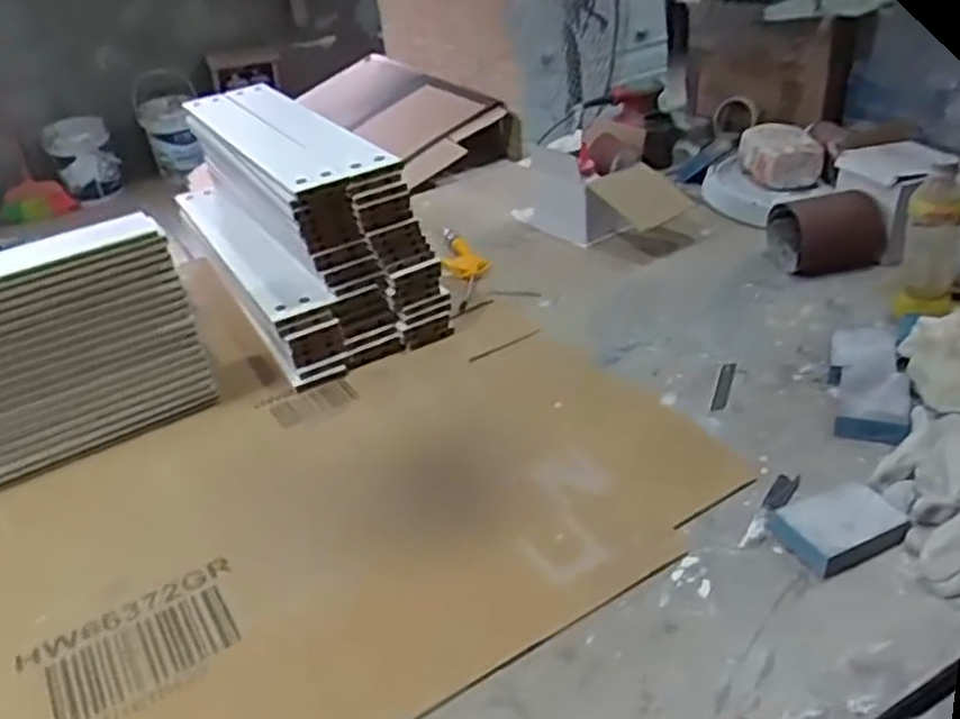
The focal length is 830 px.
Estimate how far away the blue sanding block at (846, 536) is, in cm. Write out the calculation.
Edge pixels: (787, 550), (891, 504)
Real span ≈ 10.5 cm
Span in the image = √((891 − 787)² + (550 − 504)²) = 114 px
Depth = focal length × real span ÷ span in the image = 830 × 10.5 ÷ 114 = 76.4 cm
